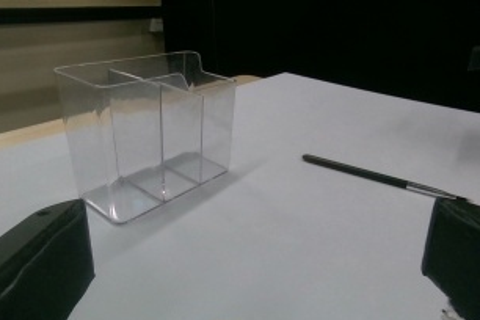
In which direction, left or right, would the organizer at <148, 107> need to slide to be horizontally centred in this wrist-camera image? right
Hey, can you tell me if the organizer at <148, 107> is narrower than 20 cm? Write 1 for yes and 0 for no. 1
